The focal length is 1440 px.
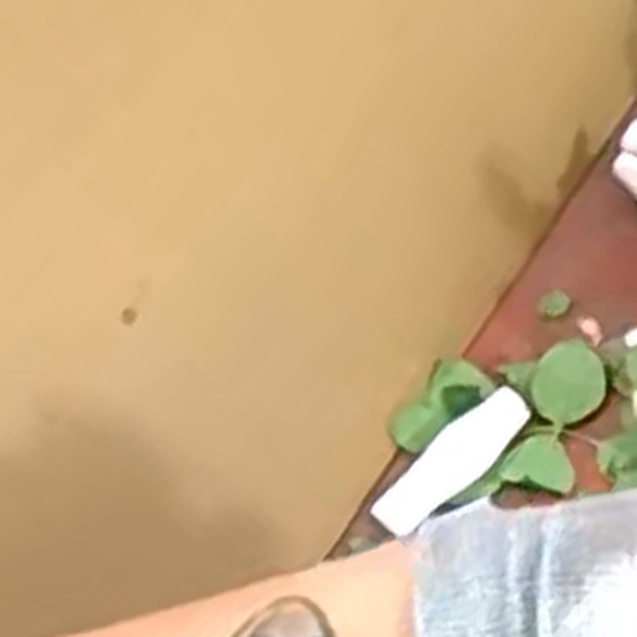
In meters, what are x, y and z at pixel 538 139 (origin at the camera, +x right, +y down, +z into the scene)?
(0.123, -0.100, 0.818)

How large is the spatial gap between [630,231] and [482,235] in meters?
0.079

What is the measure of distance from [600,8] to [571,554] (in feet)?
1.996

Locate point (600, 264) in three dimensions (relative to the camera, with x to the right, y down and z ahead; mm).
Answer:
(151, -28, 769)

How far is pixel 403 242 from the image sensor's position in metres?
0.768

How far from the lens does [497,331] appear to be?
0.760 metres

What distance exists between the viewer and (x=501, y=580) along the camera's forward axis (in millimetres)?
284

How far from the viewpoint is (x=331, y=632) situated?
0.953 ft

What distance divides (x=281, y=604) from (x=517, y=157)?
1.794 ft

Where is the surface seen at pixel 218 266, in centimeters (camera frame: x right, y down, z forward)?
(-4.8, -2.5, 71.5)

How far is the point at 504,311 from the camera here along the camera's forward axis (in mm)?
764

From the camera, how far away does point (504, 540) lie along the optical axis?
28.7 cm

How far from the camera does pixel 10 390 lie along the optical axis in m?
0.643

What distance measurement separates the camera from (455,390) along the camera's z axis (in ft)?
2.364

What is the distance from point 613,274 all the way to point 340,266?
0.147 meters

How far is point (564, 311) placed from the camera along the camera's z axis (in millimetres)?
758

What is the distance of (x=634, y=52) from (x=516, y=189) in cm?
12.1
